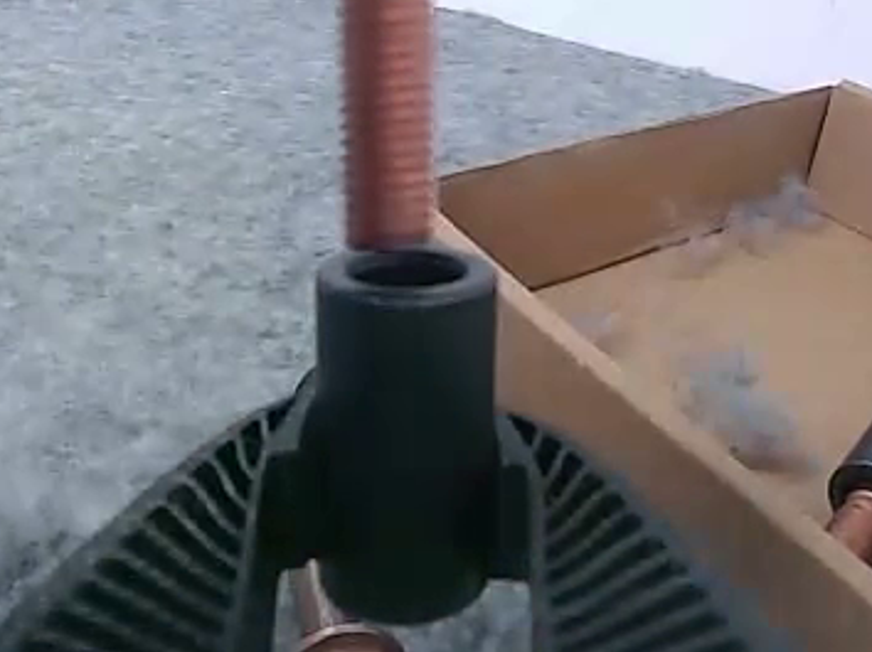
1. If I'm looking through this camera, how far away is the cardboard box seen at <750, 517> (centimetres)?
16.8cm
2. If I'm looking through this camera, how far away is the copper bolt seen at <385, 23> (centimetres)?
10.5cm
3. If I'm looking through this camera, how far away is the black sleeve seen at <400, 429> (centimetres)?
10.9cm
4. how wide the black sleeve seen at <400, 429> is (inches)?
0.8in
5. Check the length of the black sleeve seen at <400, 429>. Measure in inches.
1.5in
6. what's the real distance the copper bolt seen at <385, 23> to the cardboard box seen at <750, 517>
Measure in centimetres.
10.3cm
